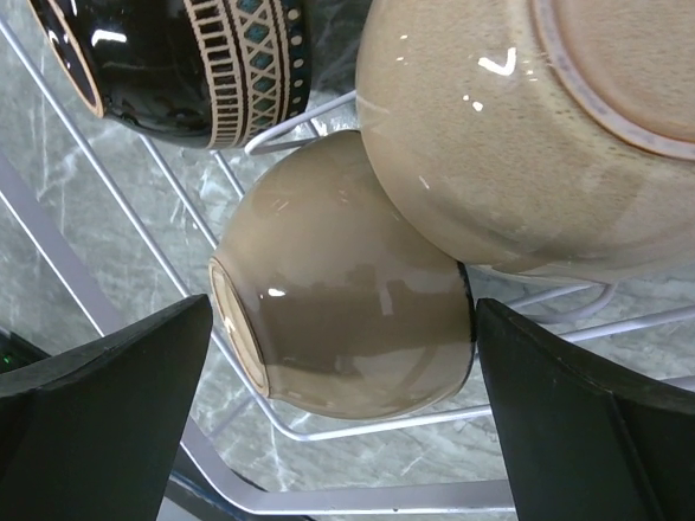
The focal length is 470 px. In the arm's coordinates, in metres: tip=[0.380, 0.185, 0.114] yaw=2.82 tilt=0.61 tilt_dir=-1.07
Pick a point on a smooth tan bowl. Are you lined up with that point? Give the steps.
Smooth tan bowl: pixel (346, 313)
Where the gripper would land if it went straight down: (340, 306)
Error right in the picture ≈ 0.006 m
Error up in the picture ≈ 0.004 m
Picture right, in the arm's axes = (cos(yaw), sin(yaw)) = (cos(2.82), sin(2.82)) = (-0.949, 0.316)
Picture up, in the arm's axes = (-sin(yaw), cos(yaw)) = (-0.316, -0.949)
Move = error right × picture right + error up × picture up = 0.006 × (-0.949, 0.316) + 0.004 × (-0.316, -0.949) = (-0.007, -0.002) m
Goal = tip + move = (0.380, 0.185) + (-0.007, -0.002) = (0.373, 0.183) m
Distance to move = √((-0.007)² + (-0.002)²) = 0.007 m
Lined up (within 0.02 m)? 0.007 < 0.02, so yes
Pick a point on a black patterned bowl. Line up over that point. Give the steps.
Black patterned bowl: pixel (188, 55)
Where the gripper would land if it went straight down: (340, 306)
Error right in the picture ≈ -0.048 m
Error up in the picture ≈ 0.074 m
Picture right, in the arm's axes = (cos(yaw), sin(yaw)) = (cos(2.82), sin(2.82)) = (-0.949, 0.316)
Picture up, in the arm's axes = (-sin(yaw), cos(yaw)) = (-0.316, -0.949)
Move = error right × picture right + error up × picture up = -0.048 × (-0.949, 0.316) + 0.074 × (-0.316, -0.949) = (0.022, -0.085) m
Goal = tip + move = (0.380, 0.185) + (0.022, -0.085) = (0.402, 0.100) m
Distance to move = √(0.022² + (-0.085)²) = 0.088 m
Lined up before the move (within 0.02 m)? 0.088 ≥ 0.02, so no
